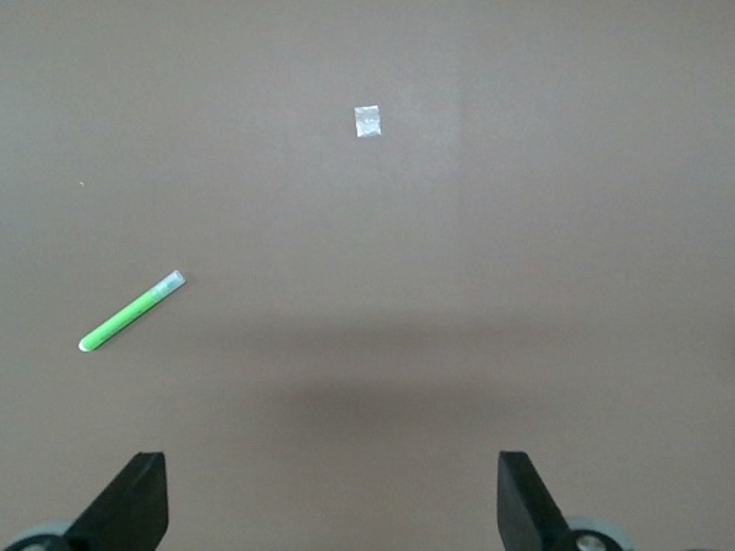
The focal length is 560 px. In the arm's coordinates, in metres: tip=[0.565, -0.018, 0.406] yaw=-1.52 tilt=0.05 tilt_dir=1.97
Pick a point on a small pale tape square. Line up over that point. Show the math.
Small pale tape square: at (366, 114)
Where the gripper would land: (380, 269)
Error right in the image ≈ -0.010 m
Error up in the image ≈ 0.157 m
Image right, in the arm's axes = (cos(yaw), sin(yaw)) = (cos(-1.52), sin(-1.52)) = (0.051, -0.999)
Image up, in the arm's axes = (-sin(yaw), cos(yaw)) = (0.999, 0.051)
Move = error right × image right + error up × image up = -0.010 × (0.051, -0.999) + 0.157 × (0.999, 0.051) = (0.156, 0.018) m
Target = tip + move = (0.565, -0.018) + (0.156, 0.018) = (0.721, 0.000) m
Distance to move = √(0.156² + 0.018²) = 0.157 m
Already lined up (within 0.02 m)? 0.157 ≥ 0.02, so no
